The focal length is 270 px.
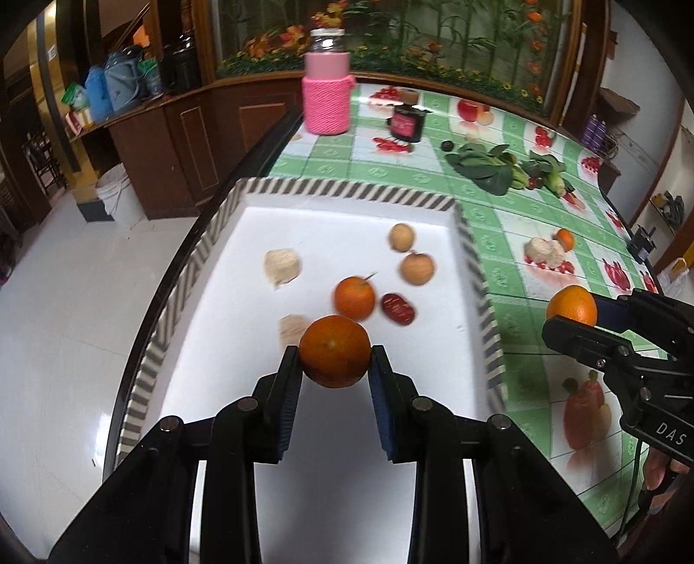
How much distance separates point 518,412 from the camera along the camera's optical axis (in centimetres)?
14.9

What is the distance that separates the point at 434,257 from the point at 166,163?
4.650 feet

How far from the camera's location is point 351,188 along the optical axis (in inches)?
9.64

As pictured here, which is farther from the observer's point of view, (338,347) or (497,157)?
(497,157)

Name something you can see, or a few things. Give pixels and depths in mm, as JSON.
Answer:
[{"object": "white tray", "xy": [243, 208], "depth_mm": 262}, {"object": "pink jar", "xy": [326, 99], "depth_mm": 337}]

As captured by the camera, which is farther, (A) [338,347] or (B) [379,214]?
(B) [379,214]

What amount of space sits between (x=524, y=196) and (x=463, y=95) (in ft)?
3.087

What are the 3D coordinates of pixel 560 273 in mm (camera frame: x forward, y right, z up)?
(233, 268, 13)

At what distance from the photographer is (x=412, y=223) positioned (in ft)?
0.848

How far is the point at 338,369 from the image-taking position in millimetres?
105

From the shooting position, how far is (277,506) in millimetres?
117

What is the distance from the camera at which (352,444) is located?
14.4 centimetres

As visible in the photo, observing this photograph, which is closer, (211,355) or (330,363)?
(330,363)

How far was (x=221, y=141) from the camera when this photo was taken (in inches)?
46.32

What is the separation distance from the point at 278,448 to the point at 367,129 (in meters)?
0.481

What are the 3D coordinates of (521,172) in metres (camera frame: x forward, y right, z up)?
(0.320, 0.296, 0.177)

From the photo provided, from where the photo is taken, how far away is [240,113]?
3.429 feet

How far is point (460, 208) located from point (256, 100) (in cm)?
119.5
